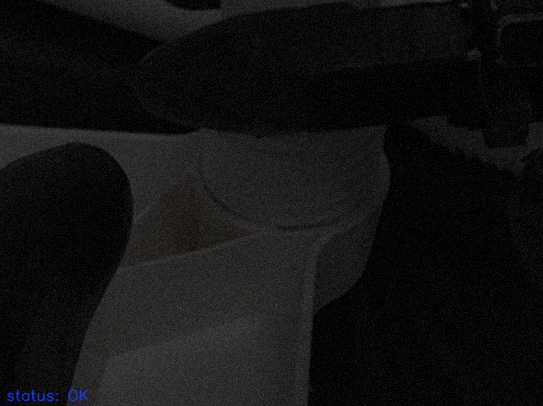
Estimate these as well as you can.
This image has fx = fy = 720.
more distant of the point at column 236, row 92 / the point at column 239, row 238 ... point at column 239, row 238
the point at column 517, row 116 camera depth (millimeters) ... 146
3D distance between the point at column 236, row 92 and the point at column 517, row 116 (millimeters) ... 58
